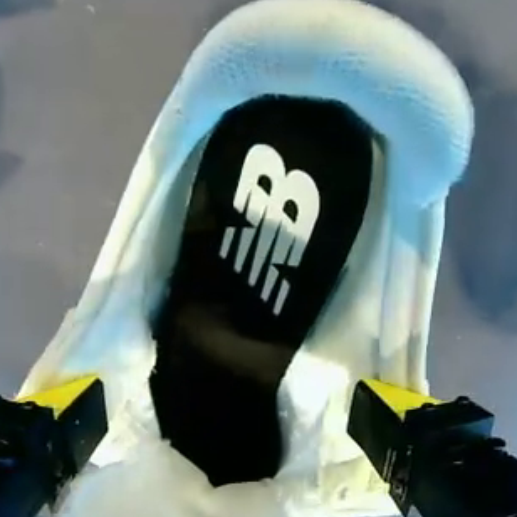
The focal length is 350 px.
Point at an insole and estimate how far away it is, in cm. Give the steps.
Location: (234, 324)
Edges: (177, 262), (323, 308)
Size in the image = √((323 - 177)² + (308 - 262)²) = 153 px
Physical size ≈ 5.6 cm
Distance from the camera = focal length × physical size / size in the image = 350 × 5.6 / 153 = 12.8 cm
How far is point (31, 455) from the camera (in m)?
0.057
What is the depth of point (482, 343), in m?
0.173
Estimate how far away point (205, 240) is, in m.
0.127
